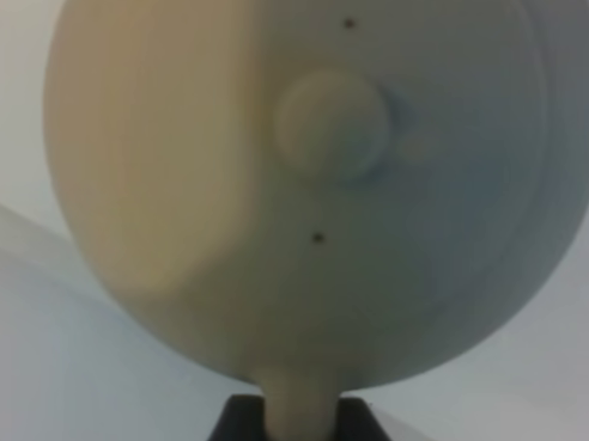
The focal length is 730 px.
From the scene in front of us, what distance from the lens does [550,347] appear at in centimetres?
31.8

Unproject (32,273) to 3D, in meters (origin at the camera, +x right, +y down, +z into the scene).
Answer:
(-0.150, 0.030, 0.414)

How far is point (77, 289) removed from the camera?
0.413 meters

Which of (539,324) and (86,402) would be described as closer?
(539,324)

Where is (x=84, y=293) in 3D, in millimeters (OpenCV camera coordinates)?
(-120, 42, 413)

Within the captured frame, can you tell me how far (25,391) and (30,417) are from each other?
0.014m

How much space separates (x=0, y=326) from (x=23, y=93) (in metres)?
0.151

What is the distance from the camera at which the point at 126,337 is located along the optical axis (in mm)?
414

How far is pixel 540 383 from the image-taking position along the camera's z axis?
0.342m

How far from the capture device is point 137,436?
39.9 centimetres

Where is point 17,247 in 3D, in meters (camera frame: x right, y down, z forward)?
(-0.160, 0.016, 0.416)

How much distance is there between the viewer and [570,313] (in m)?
0.296

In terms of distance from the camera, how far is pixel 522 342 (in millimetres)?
323

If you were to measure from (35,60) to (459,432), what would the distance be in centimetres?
28.7

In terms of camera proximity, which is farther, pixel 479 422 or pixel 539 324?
pixel 479 422

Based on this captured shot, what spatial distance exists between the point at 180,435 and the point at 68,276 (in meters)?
0.110

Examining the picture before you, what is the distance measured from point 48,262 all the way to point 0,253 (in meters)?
0.028

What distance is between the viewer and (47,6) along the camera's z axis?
0.273m

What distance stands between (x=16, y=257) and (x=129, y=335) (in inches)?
3.11

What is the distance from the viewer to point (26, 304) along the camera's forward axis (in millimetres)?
409
